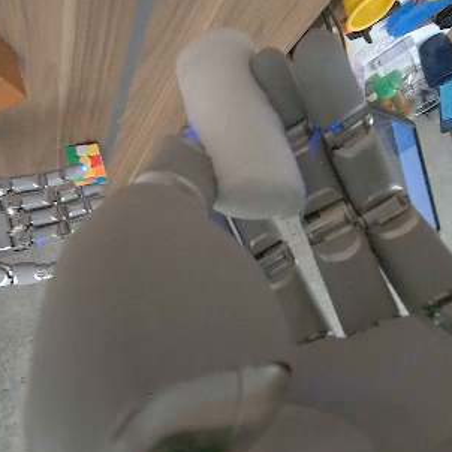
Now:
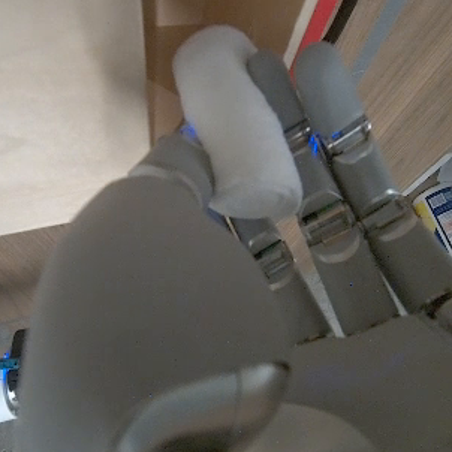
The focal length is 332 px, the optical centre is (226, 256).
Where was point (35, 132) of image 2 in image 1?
out of view
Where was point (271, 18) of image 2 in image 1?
out of view
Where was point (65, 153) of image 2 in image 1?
out of view
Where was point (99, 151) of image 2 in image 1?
out of view
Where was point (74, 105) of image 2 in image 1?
out of view
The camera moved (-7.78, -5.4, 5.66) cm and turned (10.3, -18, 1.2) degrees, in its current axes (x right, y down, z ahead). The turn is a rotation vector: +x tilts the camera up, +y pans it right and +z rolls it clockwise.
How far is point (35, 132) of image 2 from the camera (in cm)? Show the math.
Same point in image 1: out of view, so can't triangulate
Estimated depth ≈ 11.8 cm
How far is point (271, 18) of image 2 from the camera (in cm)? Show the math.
Same point in image 1: out of view, so can't triangulate
Estimated depth ≈ 14.1 cm
